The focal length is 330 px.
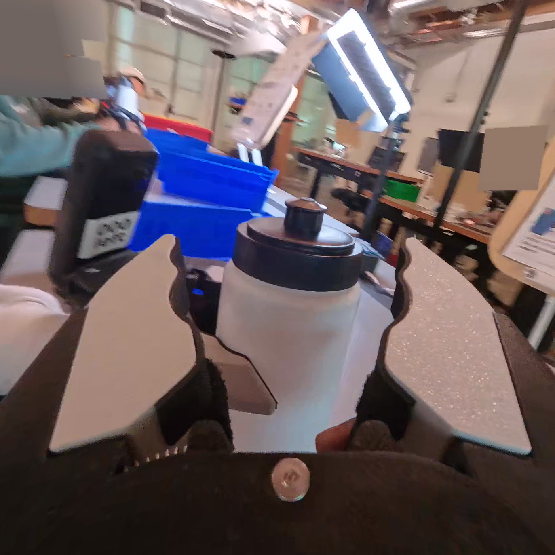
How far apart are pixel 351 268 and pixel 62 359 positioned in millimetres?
111

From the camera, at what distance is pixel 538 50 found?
372.3 cm

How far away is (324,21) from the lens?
14.799ft

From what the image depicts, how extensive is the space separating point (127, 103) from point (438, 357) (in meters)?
0.97

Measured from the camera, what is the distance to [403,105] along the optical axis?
802 mm

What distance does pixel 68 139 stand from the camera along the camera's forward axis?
2.426ft

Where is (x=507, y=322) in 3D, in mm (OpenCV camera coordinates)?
(61, 12, 84)

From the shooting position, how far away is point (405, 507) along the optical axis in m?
0.05

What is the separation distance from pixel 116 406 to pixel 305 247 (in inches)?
3.67

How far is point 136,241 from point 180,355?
458mm

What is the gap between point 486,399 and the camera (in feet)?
0.22

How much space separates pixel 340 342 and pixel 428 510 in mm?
111

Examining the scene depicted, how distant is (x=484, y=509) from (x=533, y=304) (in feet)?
7.33

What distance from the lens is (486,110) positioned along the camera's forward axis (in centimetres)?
134.8

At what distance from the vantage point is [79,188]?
18.3 centimetres

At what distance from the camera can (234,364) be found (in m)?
0.15

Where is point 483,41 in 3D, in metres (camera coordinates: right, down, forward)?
(2.977, -3.420, 4.334)

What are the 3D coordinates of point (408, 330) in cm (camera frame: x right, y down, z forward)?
(3.3, 1.3, 8.2)
